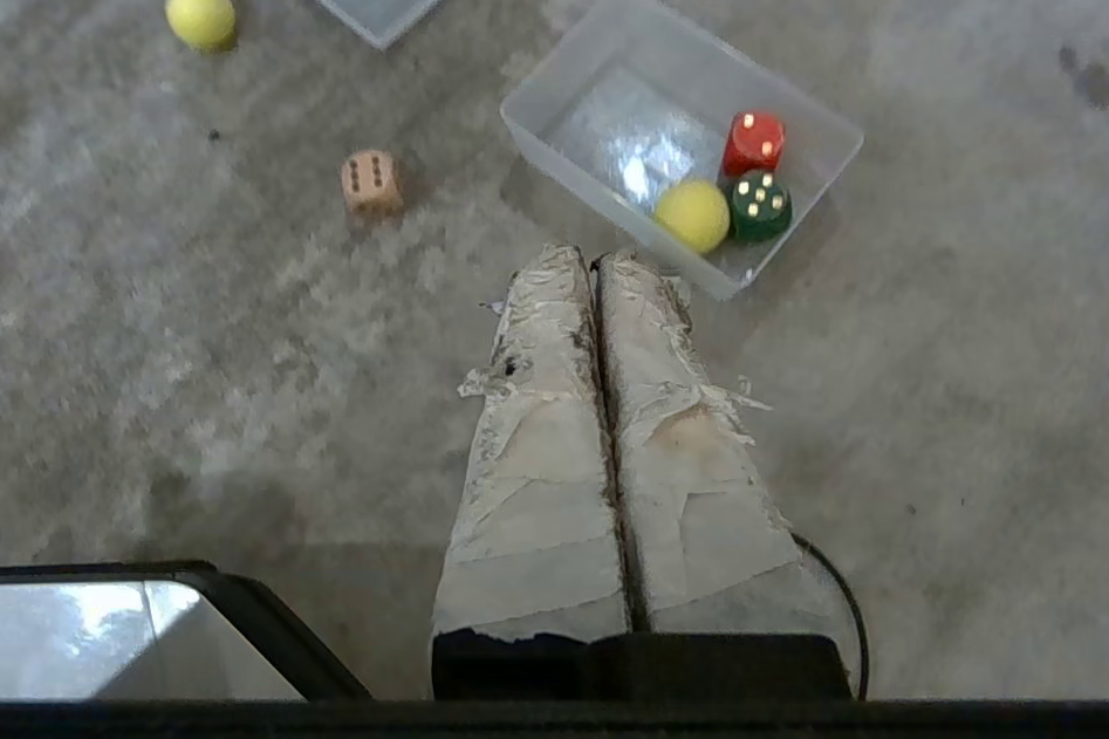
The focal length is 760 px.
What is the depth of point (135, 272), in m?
0.732
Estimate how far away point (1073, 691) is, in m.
0.580
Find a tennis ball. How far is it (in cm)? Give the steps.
Position in the image: (692, 216)
Endpoints: (668, 190), (726, 236)
Size in pixels = sqrt((726 - 668)**2 + (236 - 190)**2) = 74 px
Physical size ~ 6.4 cm
Distance = focal length * physical size / size in pixels = 760 * 6.4 / 74 = 65.7 cm
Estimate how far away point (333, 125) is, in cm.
75.7
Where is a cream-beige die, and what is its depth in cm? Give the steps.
Position in the image: (371, 180)
Endpoints: (365, 150), (376, 214)
Size in pixels = sqrt((376 - 365)**2 + (214 - 150)**2) = 65 px
Physical size ~ 6.0 cm
Distance = focal length * physical size / size in pixels = 760 * 6.0 / 65 = 70.2 cm
